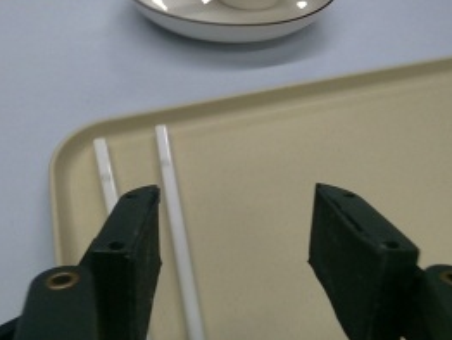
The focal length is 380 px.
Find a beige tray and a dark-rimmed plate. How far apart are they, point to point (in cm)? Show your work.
Beige tray: pixel (435, 159), depth ≈ 21.7 cm
Dark-rimmed plate: pixel (230, 11), depth ≈ 31.9 cm
Gap in the image plane ≈ 17.6 cm
Depth gap = 31.9 - 21.7 = 10.2 cm
Total distance = √(gap in the image plane² + depth gap²) = √(17.6² + 10.2²) = 20.3 cm
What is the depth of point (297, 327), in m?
0.154
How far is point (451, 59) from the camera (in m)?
0.265
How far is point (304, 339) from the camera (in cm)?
15.1
